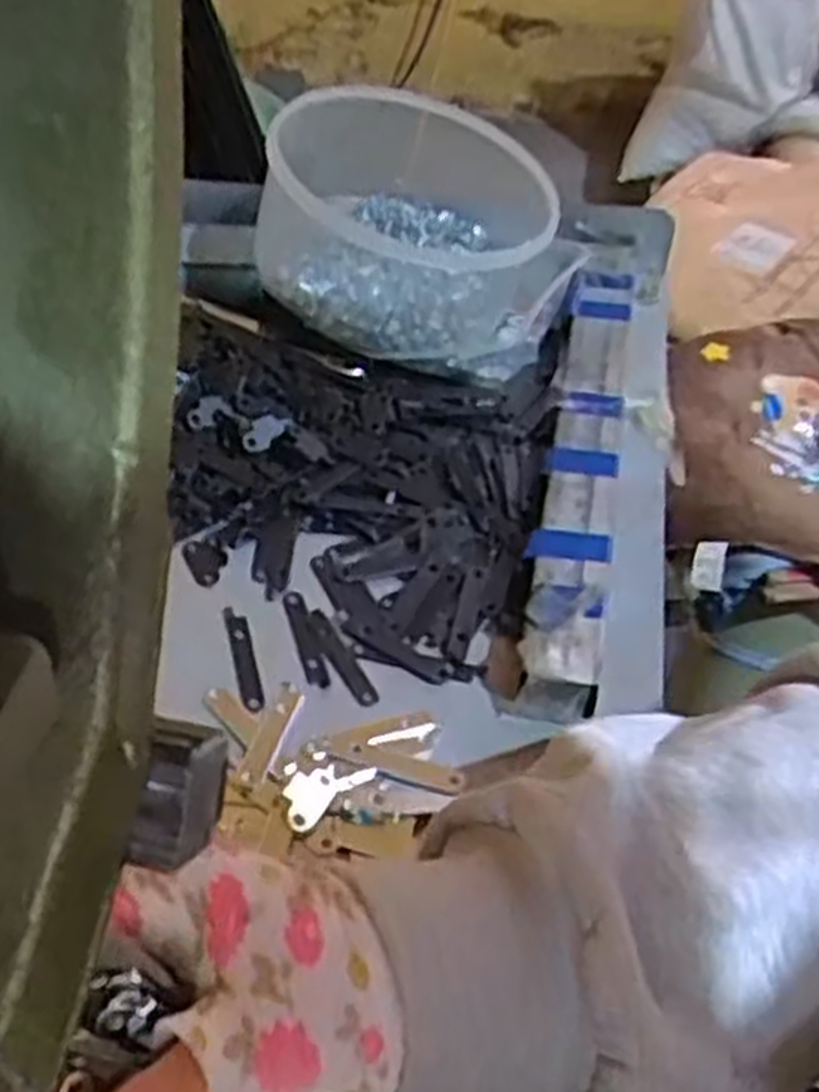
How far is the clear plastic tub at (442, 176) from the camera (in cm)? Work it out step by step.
Opposite edges: (253, 255), (584, 255)
Physical span ≈ 17.8 cm
Span in the image = 584 - 253 = 331 px
Focal length ≈ 1140 px
Distance = focal length * physical span / span in the image = 1140 * 17.8 / 331 = 61.3 cm
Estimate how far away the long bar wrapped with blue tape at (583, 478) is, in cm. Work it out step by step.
Opposite edges: (594, 274), (557, 683)
Physical span ≈ 18.9 cm
Span in the image = sqrt((594 - 557)^2 + (683 - 274)^2) = 411 px
Distance = focal length * physical span / span in the image = 1140 * 18.9 / 411 = 52.4 cm
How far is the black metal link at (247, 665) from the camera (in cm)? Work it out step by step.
Opposite edges: (233, 608), (255, 711)
Physical span ≈ 4.2 cm
Span in the image = sqrt((255 - 233)^2 + (711 - 608)^2) = 105 px
Distance = focal length * physical span / span in the image = 1140 * 4.2 / 105 = 45.6 cm
